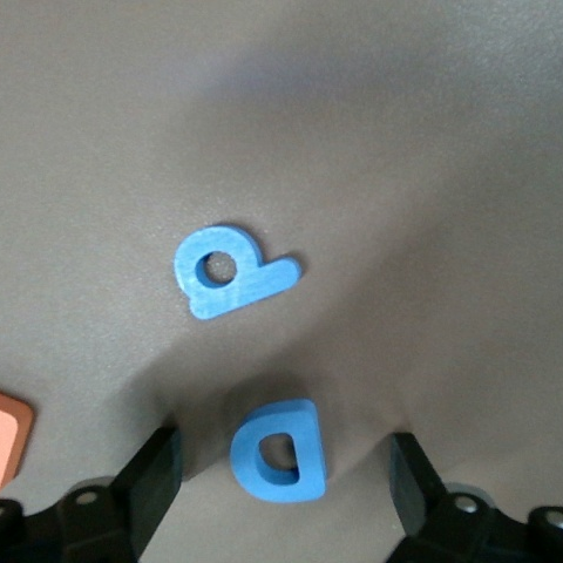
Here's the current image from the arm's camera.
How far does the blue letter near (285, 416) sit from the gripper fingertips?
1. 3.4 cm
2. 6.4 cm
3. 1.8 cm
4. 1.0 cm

1. 3.4 cm

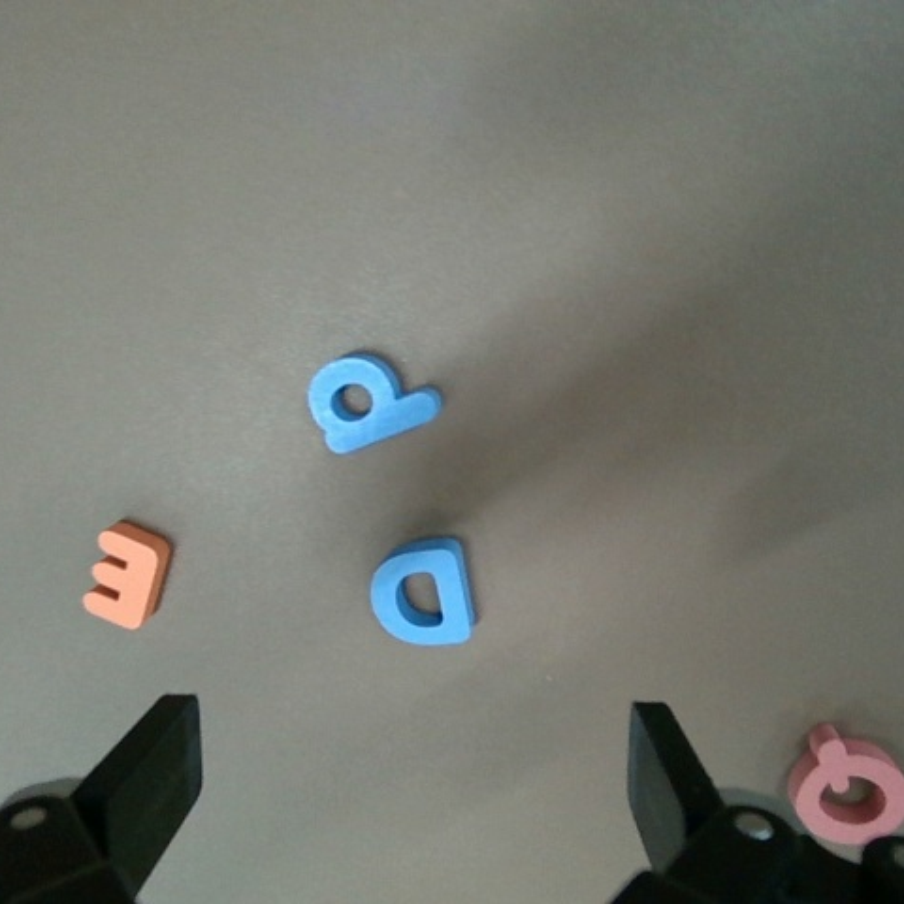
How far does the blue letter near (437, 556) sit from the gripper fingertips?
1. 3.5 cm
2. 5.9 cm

2. 5.9 cm

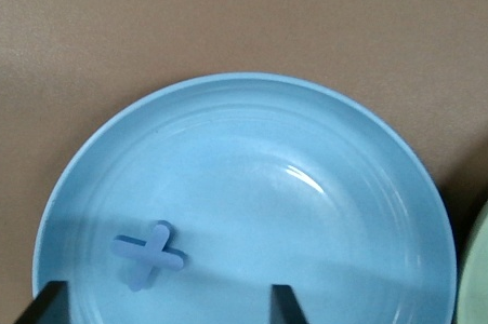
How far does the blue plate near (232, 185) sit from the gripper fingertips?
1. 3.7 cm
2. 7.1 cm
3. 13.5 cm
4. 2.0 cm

2. 7.1 cm

